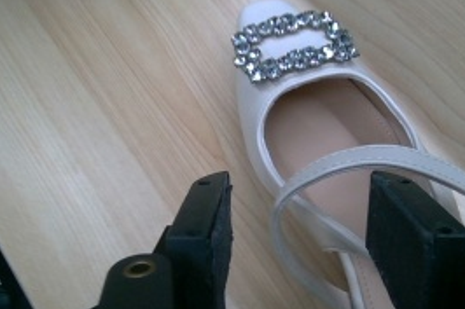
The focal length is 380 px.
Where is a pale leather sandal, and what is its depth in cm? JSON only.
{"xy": [327, 128], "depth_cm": 21.1}
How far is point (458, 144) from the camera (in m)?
0.209
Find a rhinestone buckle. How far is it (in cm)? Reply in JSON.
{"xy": [303, 58], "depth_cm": 17.4}
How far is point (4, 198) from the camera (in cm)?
20.4
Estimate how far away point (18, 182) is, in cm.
20.7
